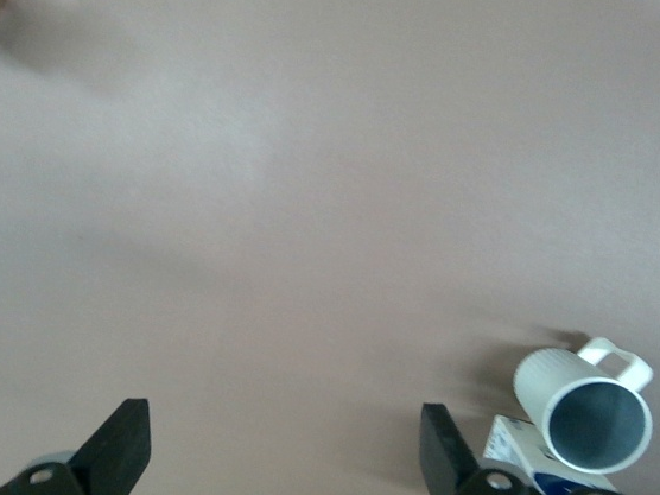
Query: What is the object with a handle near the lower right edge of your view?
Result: A white mug
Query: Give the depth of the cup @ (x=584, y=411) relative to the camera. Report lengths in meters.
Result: 0.450 meters
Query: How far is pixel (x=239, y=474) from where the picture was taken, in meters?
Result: 0.522 meters
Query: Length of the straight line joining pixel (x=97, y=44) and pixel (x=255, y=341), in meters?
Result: 0.372 meters
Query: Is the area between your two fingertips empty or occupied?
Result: Empty
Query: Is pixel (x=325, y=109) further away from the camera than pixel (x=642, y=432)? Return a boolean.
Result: true
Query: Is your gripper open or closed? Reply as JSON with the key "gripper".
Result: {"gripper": "open"}
